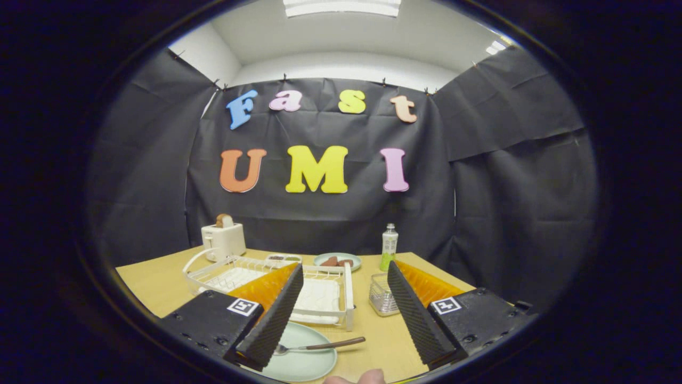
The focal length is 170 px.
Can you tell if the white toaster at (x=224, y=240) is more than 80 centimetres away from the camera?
No.
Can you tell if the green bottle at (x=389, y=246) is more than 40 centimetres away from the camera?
Yes.
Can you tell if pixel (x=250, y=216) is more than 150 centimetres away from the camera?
No.
